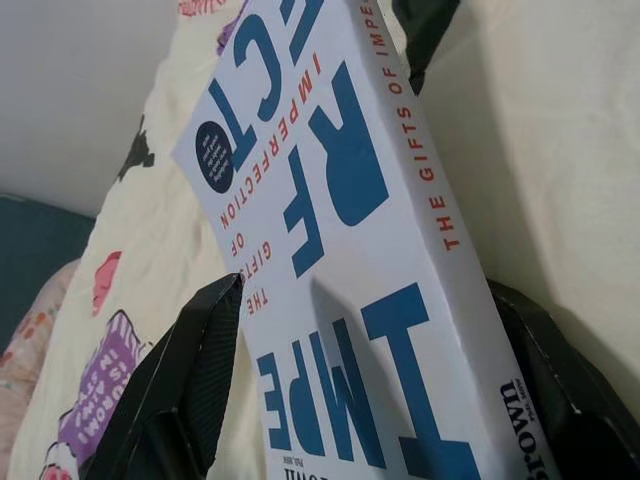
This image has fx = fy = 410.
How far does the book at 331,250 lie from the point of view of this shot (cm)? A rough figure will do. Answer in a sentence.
The z-distance from the camera to the book at 331,250 is 11 cm.
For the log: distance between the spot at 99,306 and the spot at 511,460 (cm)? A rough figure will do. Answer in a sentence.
In the real scene, the spot at 99,306 and the spot at 511,460 are separated by 42 cm, point to point.
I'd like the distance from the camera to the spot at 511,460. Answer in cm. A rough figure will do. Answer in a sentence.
Measured from the camera, the spot at 511,460 is 7 cm away.
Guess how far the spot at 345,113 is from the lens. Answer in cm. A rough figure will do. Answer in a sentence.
The distance from the camera to the spot at 345,113 comes out to 10 cm.
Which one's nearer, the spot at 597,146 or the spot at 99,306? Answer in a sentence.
Between the spot at 597,146 and the spot at 99,306, the one more in the foreground is the spot at 597,146.
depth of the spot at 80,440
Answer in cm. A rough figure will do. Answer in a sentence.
The depth of the spot at 80,440 is 31 cm.
